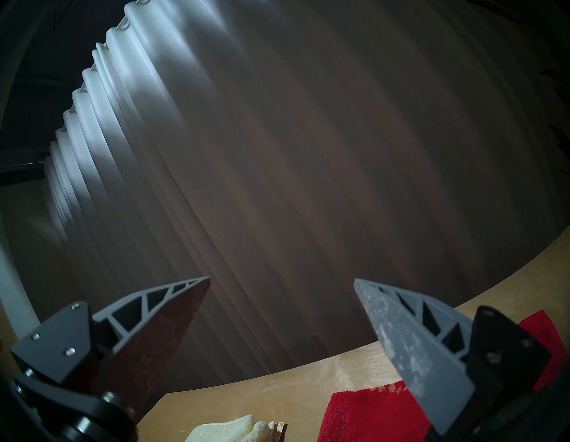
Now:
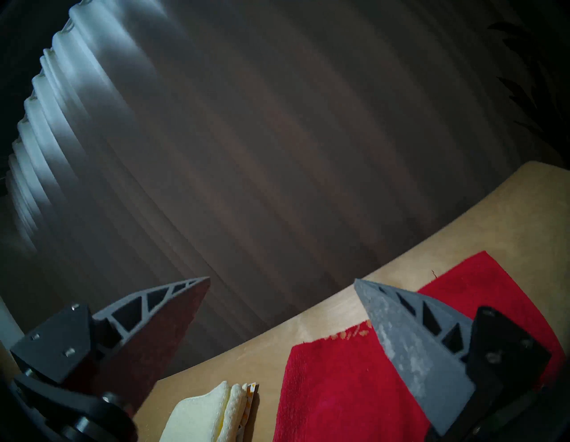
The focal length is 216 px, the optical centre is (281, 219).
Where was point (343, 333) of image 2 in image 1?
[392, 386]
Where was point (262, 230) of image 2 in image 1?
[296, 253]
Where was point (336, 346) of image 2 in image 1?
[383, 400]
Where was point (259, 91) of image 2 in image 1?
[311, 115]
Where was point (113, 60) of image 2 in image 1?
[169, 67]
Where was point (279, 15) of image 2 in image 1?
[339, 41]
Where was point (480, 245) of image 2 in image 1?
[537, 302]
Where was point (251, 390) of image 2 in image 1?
[279, 429]
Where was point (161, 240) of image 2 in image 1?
[194, 249]
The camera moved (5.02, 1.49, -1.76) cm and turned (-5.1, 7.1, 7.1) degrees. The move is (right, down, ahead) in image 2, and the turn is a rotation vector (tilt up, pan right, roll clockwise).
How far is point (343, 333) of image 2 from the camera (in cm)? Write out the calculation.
In image 1: (392, 386)
Lens distortion: too large to triangulate
Depth ≈ 30.9 cm
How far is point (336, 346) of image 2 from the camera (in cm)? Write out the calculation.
In image 1: (383, 400)
Lens distortion: too large to triangulate
Depth ≈ 29.5 cm
